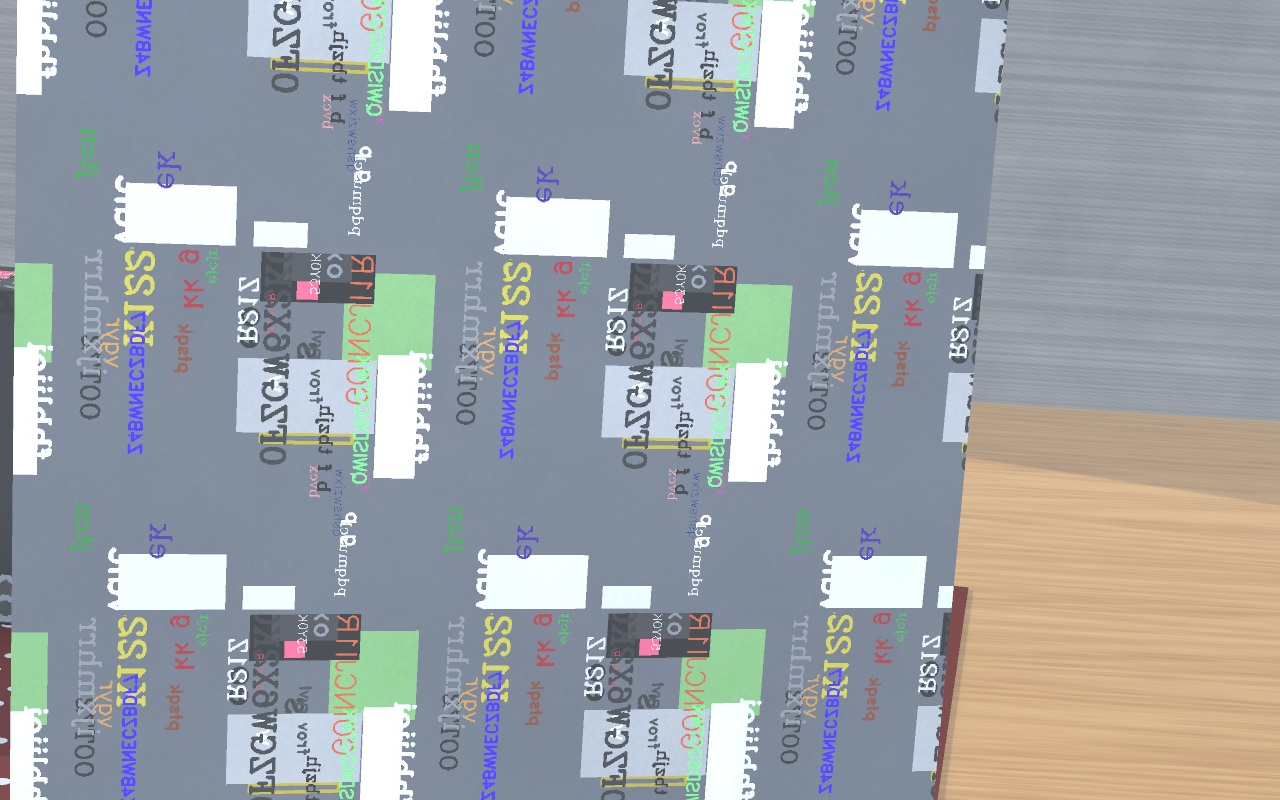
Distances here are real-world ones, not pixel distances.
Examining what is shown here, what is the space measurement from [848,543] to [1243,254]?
2.461 feet

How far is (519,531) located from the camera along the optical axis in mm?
387

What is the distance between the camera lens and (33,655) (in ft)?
1.227

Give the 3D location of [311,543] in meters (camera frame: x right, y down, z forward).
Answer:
(-0.053, 0.023, 0.380)

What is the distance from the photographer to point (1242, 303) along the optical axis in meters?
1.107

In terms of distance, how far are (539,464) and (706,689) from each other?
0.050 meters

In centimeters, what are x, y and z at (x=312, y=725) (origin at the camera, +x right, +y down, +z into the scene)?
(-5.4, 5.4, 38.7)

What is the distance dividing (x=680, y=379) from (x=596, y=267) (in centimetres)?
2.4

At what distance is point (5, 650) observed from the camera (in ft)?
1.972

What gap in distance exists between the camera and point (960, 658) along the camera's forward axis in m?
0.649

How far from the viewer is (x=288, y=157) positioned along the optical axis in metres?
0.366

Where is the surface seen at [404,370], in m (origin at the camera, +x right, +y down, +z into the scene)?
(-0.038, -0.005, 0.377)

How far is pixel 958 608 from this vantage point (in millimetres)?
693

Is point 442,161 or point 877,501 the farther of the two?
point 877,501

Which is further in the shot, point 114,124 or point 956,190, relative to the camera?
point 956,190

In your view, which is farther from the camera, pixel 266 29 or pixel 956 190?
pixel 956 190

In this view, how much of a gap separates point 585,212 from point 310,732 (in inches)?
3.81

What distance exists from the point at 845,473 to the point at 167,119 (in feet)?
0.414

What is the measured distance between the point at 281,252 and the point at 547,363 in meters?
0.047

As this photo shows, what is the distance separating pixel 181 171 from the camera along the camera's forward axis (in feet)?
1.190

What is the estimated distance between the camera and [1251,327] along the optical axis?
110.9 centimetres
